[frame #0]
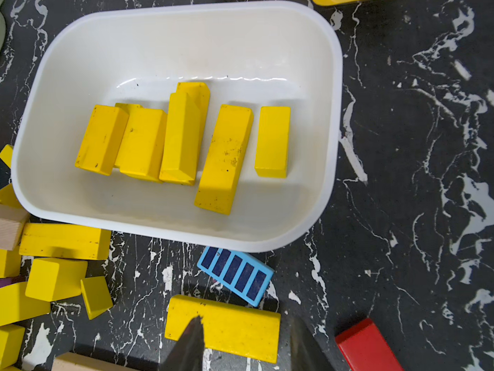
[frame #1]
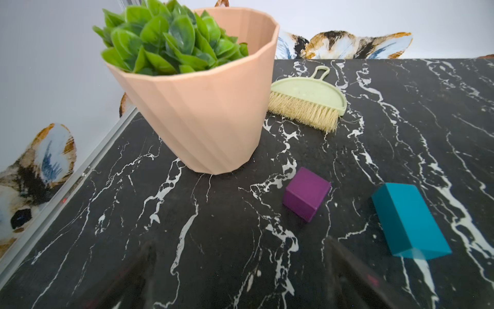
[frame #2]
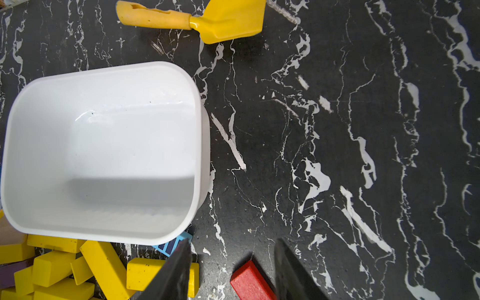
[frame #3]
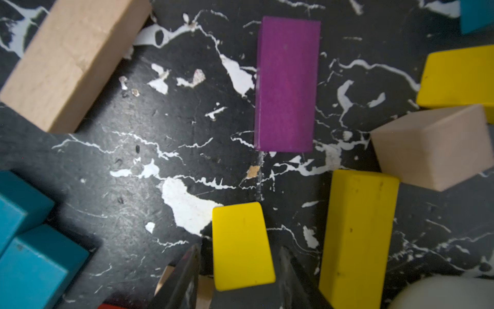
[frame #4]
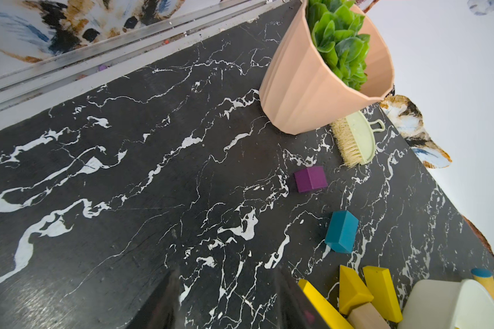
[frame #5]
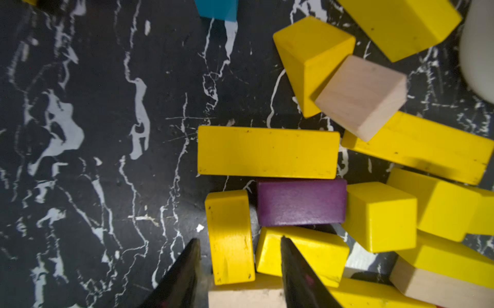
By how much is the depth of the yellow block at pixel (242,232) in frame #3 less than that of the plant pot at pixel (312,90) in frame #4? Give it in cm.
12.6 centimetres.

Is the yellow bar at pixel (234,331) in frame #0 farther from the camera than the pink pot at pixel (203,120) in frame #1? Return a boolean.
True

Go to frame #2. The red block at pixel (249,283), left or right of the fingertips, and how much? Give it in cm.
Right by 1.7 centimetres.

